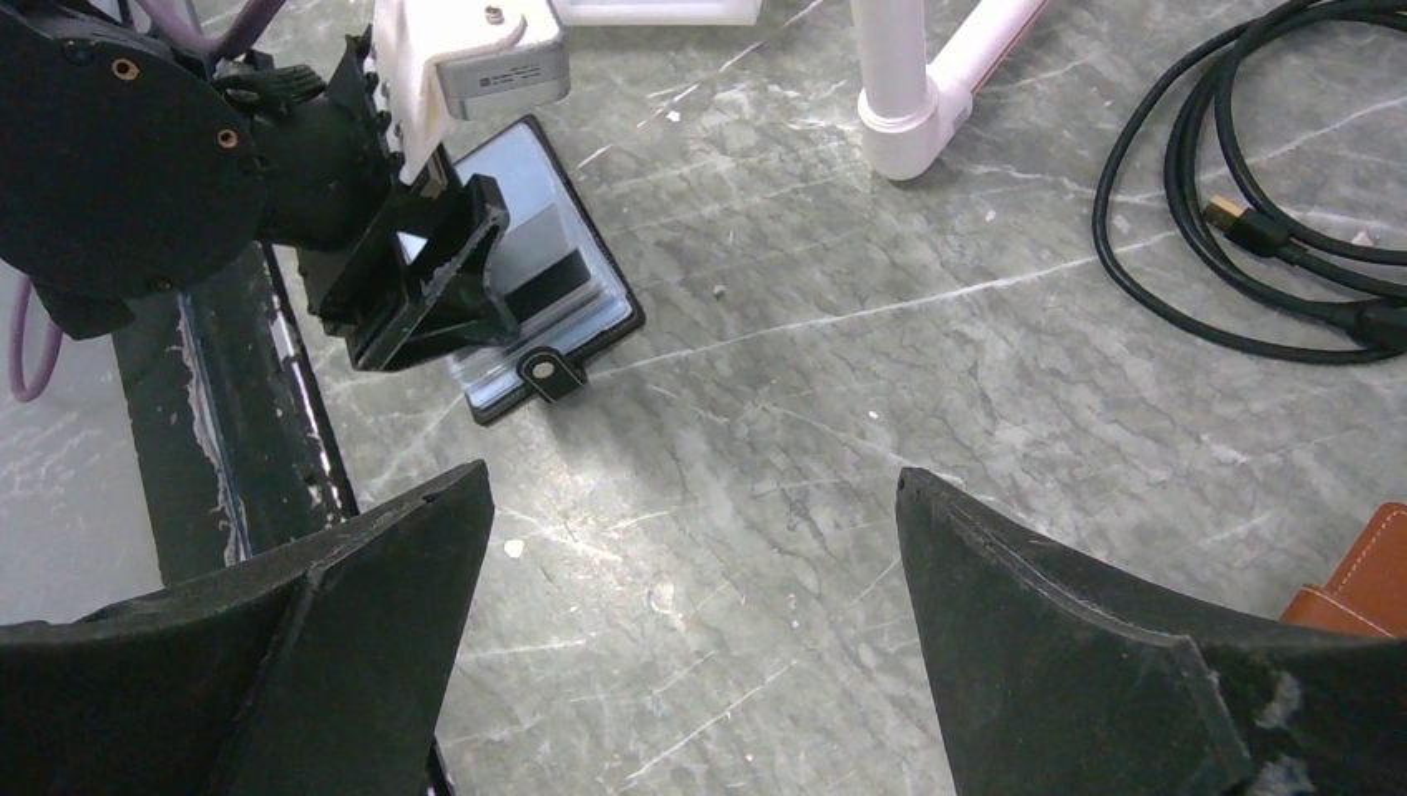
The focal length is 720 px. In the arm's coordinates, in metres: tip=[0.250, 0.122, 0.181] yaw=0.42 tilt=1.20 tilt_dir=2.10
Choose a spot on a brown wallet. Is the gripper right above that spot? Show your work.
Brown wallet: at (1356, 606)
Spot straight below the gripper: (816, 559)
Offset right in the picture ≈ 0.182 m
Offset up in the picture ≈ -0.022 m
Picture right, in the arm's axes = (cos(yaw), sin(yaw)) = (cos(0.42), sin(0.42)) = (0.913, 0.408)
Picture up, in the arm's axes = (-sin(yaw), cos(yaw)) = (-0.408, 0.913)
Move = offset right * picture right + offset up * picture up = 0.182 * (0.913, 0.408) + (-0.022) * (-0.408, 0.913) = (0.175, 0.054) m
Target = tip + move = (0.250, 0.122) + (0.175, 0.054) = (0.425, 0.176) m
Distance to move = sqrt(0.175^2 + 0.054^2) = 0.183 m
Lined up (within 0.02 m)? 0.183 >= 0.02, so no
